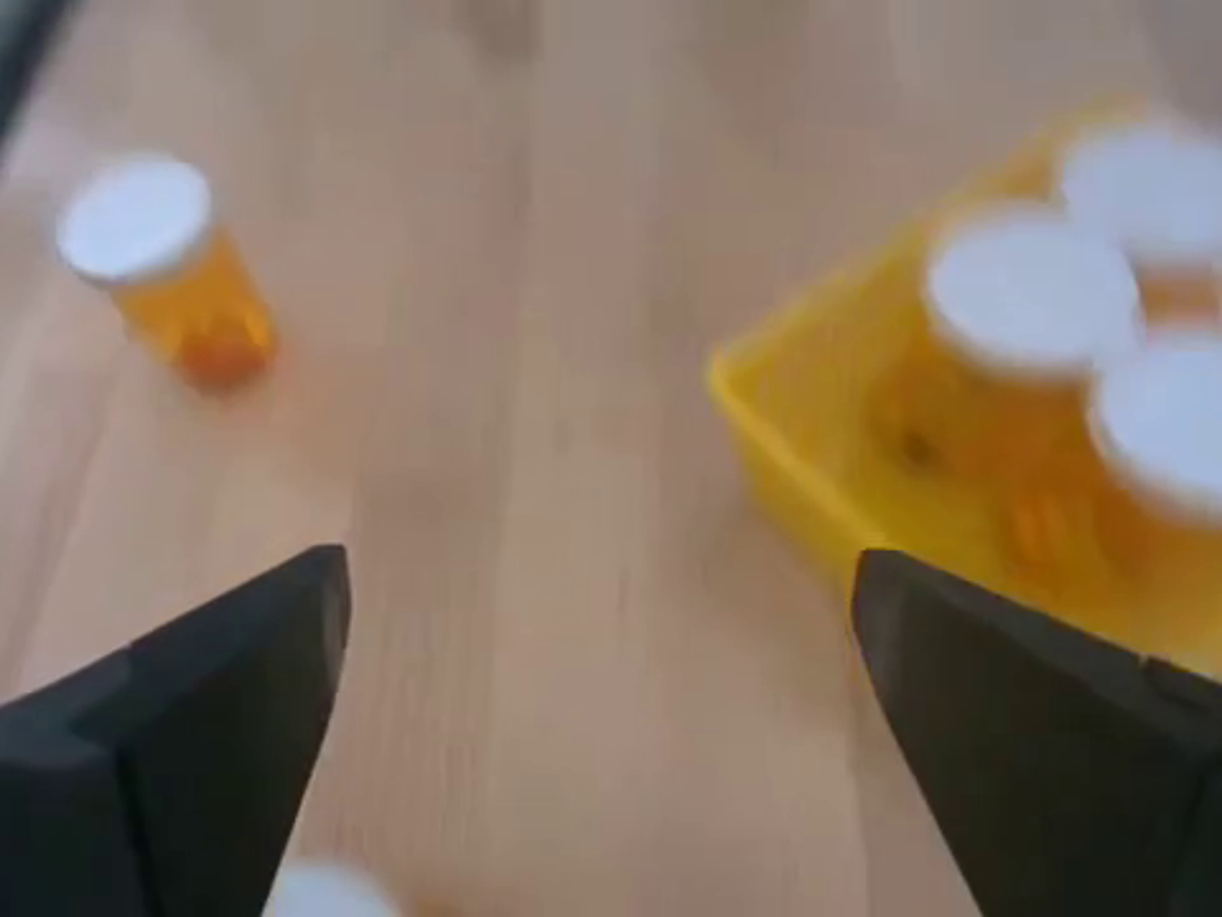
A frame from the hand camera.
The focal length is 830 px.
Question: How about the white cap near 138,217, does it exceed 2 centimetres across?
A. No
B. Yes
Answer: B. Yes

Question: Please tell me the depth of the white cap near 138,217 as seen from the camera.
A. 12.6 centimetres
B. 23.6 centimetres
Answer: B. 23.6 centimetres

